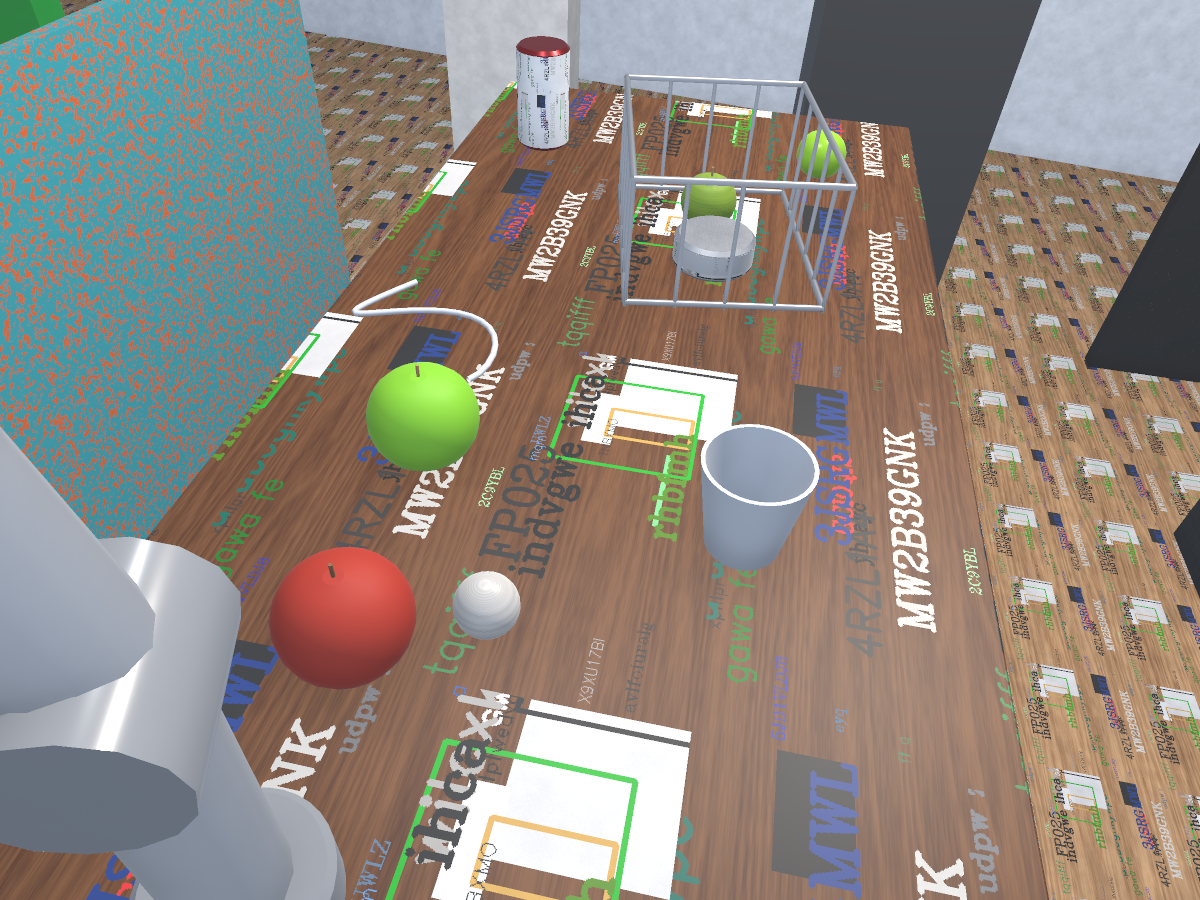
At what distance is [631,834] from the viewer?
45.4 cm

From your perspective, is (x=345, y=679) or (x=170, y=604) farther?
(x=345, y=679)

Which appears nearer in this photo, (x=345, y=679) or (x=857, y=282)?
(x=345, y=679)

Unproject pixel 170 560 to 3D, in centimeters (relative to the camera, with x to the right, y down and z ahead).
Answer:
(-14.8, 3.8, 29.1)

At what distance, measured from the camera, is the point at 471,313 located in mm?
803

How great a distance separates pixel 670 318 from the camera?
2.690 ft

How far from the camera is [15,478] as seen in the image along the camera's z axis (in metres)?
0.221

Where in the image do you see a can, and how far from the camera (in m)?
[714, 248], 0.854 m

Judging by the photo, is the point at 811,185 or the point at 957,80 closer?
the point at 811,185

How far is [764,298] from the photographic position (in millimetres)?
854

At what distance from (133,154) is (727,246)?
0.694 meters

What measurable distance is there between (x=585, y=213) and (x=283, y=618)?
64.1 cm

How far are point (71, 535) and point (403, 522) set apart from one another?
0.374m

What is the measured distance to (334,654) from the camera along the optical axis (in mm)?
464

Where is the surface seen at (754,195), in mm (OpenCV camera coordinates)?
(188, -309, 1023)

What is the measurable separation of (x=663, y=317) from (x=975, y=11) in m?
1.273

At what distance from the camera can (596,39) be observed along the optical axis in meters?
3.632

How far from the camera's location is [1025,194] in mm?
3086
